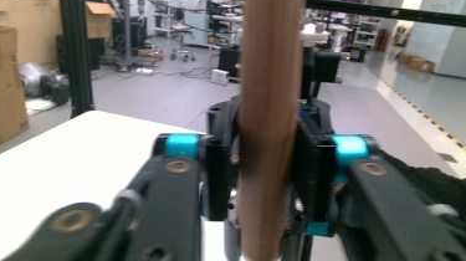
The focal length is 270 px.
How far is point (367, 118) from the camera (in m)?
2.695
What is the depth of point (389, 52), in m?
5.970
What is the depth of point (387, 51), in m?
5.966
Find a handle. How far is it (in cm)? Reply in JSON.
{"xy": [270, 87], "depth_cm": 8.1}
